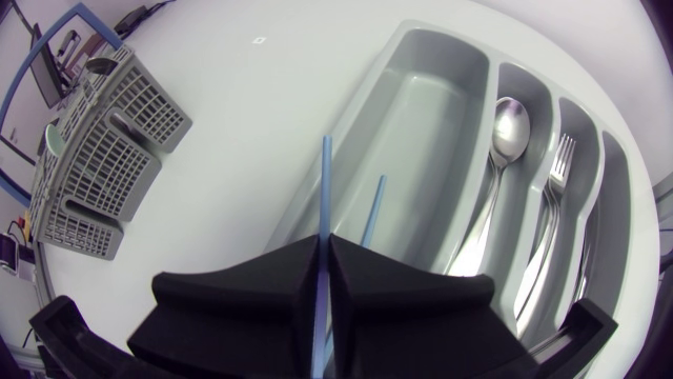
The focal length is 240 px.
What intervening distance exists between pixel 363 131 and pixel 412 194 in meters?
0.060

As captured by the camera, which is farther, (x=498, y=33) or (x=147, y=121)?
(x=498, y=33)

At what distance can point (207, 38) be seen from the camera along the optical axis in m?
0.331

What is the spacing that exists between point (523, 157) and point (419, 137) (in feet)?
0.320

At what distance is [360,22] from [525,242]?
12.23 inches

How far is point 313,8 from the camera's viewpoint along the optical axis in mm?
306

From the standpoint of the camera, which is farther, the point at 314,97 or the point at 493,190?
the point at 314,97

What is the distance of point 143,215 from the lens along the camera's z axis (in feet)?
0.684

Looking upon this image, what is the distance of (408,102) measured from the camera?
0.204m

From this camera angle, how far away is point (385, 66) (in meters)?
0.158

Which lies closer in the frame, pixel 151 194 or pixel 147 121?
pixel 147 121

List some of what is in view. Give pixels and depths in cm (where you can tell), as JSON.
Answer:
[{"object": "blue chopstick", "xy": [324, 200]}, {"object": "fork", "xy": [562, 158]}, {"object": "spoon", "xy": [505, 116], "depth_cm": 15.6}]

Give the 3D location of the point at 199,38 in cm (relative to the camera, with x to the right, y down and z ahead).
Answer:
(-23.5, -25.7, 34.1)

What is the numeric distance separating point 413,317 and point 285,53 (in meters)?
0.298

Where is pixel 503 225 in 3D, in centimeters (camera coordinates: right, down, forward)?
(13.3, 3.6, 14.2)

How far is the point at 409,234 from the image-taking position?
15.9 centimetres

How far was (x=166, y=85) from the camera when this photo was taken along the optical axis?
0.975 ft

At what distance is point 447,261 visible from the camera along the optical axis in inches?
4.15
